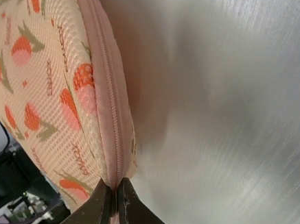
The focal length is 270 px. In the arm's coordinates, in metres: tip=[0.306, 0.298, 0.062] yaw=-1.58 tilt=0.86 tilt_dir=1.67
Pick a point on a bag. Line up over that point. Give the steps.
Bag: pixel (34, 75)
Going straight down, the gripper lands at: (176, 137)
Offset right in the image ~ -0.092 m
Offset up in the image ~ 0.012 m
Image right, in the arm's axes = (cos(yaw), sin(yaw)) = (cos(-1.58), sin(-1.58)) = (-0.009, -1.000)
Image up, in the arm's axes = (-sin(yaw), cos(yaw)) = (1.000, -0.009)
Move = offset right * image right + offset up * image up = -0.092 * (-0.009, -1.000) + 0.012 * (1.000, -0.009) = (0.013, 0.092) m
Target = tip + move = (0.306, 0.298) + (0.013, 0.092) = (0.319, 0.390) m
Distance to move = sqrt(0.013**2 + 0.092**2) = 0.093 m
Already lined up (within 0.02 m)? 0.093 >= 0.02, so no
